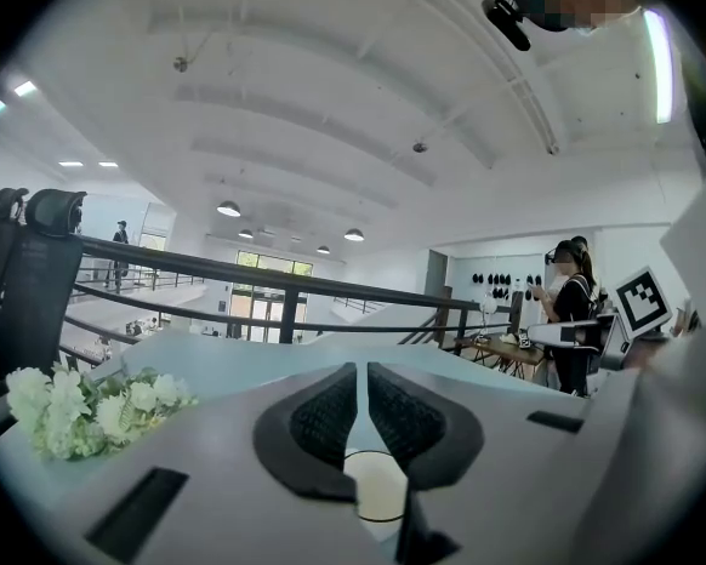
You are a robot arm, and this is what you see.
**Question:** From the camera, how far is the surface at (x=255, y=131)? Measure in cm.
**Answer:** Approximately 267.9 cm.

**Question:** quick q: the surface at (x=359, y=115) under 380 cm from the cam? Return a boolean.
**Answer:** True

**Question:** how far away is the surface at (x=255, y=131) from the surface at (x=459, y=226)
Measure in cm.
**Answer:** Somewhere around 442.1 cm.

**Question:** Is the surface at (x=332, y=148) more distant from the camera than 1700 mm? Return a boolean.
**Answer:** True

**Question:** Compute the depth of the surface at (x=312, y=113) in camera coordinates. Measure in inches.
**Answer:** Estimated at 93.3 in.

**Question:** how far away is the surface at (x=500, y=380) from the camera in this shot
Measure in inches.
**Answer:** The depth is 19.3 in.

